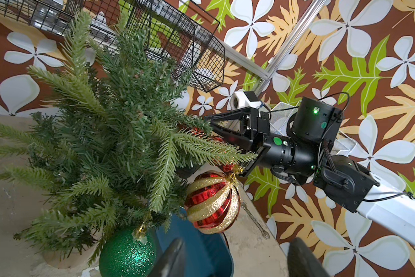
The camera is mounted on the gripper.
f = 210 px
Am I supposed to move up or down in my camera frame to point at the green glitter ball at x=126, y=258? Down.
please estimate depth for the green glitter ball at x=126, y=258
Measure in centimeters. 21.6 centimeters.
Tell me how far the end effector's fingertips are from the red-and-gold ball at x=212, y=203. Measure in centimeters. 15.1 centimeters.
